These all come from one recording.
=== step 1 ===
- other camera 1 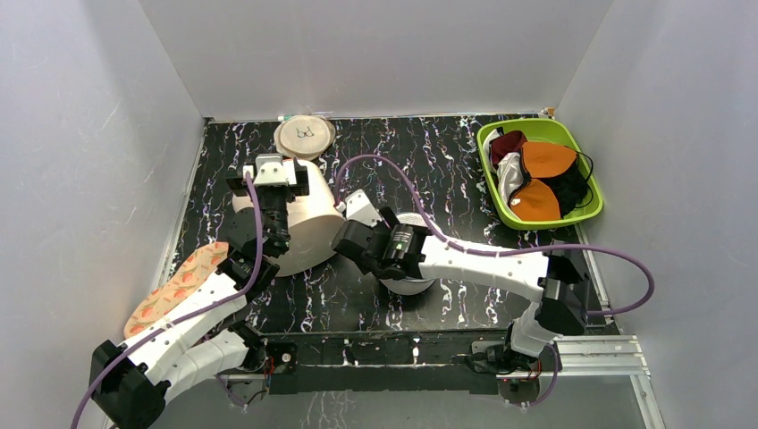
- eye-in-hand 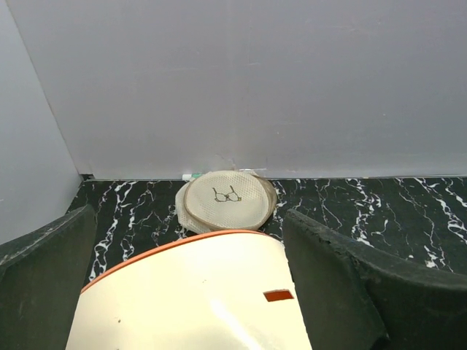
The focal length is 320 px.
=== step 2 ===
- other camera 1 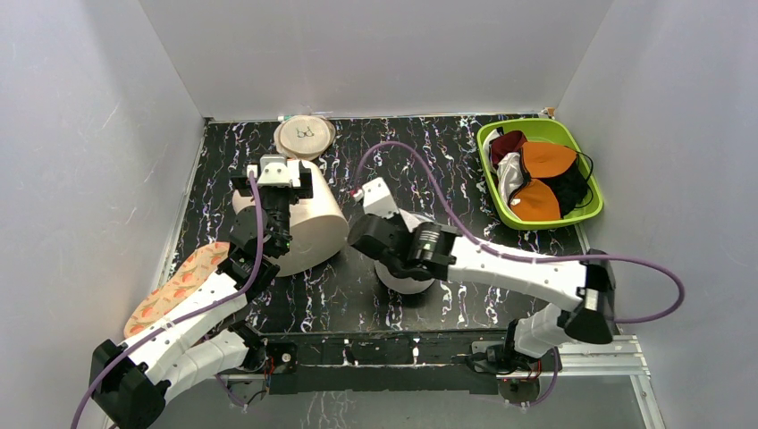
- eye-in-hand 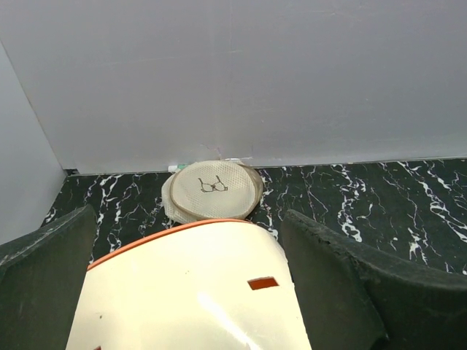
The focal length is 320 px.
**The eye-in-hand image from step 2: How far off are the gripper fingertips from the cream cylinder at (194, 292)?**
around 63 millimetres

